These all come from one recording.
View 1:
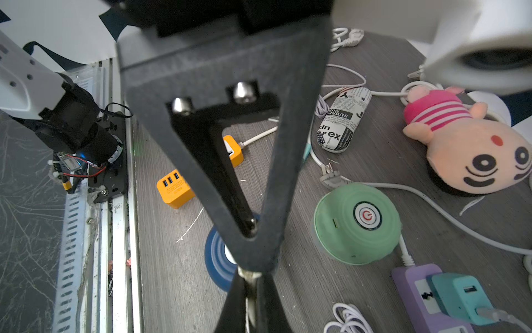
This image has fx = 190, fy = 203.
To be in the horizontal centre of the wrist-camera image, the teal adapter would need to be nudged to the left.
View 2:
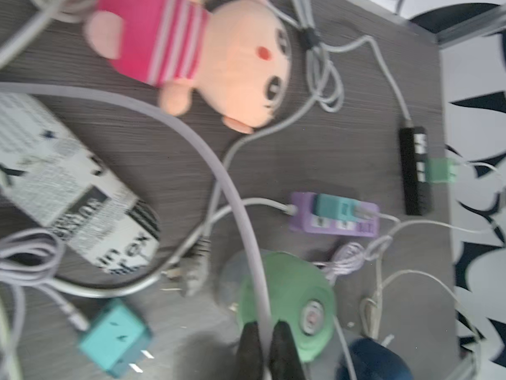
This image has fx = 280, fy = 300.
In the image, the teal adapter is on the left.
